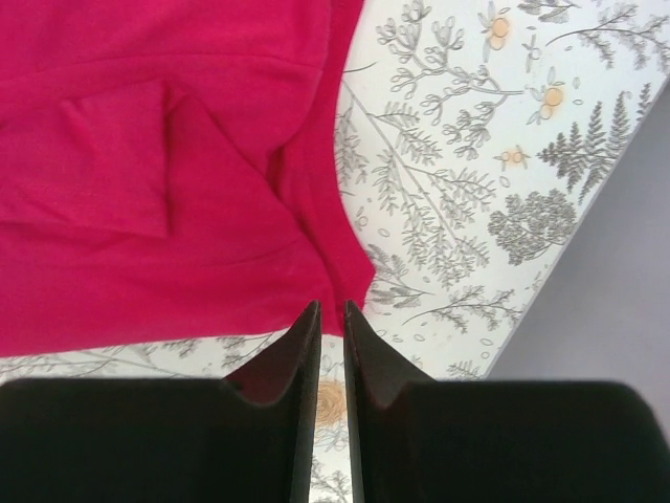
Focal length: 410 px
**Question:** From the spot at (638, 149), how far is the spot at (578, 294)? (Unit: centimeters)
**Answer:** roughly 11.1 cm

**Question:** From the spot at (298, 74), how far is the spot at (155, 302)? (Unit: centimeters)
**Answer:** roughly 15.6 cm

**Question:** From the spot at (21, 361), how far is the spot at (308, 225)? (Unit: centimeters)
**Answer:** roughly 19.4 cm

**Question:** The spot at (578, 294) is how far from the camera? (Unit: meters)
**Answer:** roughly 0.299 m

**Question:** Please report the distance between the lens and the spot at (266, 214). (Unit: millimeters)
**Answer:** roughly 244 mm

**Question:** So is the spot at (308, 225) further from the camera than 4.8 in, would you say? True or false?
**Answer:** true

